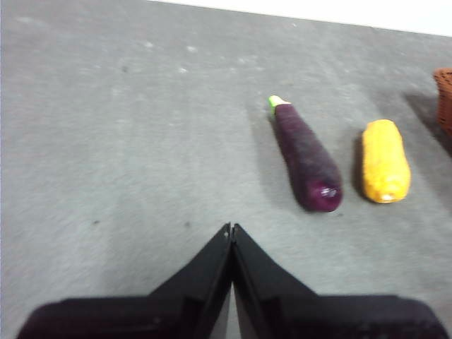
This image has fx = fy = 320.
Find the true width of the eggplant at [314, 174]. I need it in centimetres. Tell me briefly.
The physical width of the eggplant at [314, 174] comes out to 4.4 cm.
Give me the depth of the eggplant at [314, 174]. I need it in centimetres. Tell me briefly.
From the viewpoint of this photo, the eggplant at [314, 174] is 29.3 cm away.
